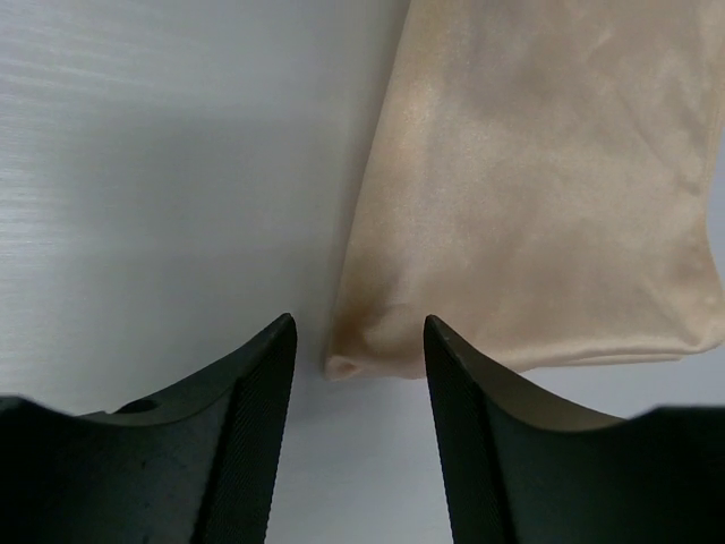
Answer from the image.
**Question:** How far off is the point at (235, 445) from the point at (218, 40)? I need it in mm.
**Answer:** About 113 millimetres.

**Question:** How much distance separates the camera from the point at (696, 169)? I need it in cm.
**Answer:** About 27 centimetres.

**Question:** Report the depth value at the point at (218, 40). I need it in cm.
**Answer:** About 13 centimetres.

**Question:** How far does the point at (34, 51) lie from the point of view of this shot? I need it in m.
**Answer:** About 0.11 metres.

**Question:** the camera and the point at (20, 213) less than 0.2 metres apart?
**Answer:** Yes.

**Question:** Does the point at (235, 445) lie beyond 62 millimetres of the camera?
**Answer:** Yes.

